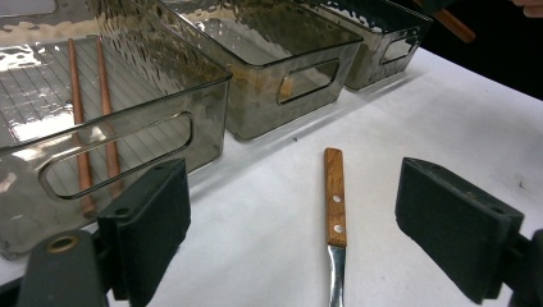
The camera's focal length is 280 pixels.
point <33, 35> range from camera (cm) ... 30.4
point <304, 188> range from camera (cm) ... 22.7
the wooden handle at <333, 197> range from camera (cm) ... 21.1
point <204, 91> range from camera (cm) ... 17.3
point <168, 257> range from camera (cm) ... 8.2
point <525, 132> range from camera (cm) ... 36.5
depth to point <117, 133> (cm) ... 14.5
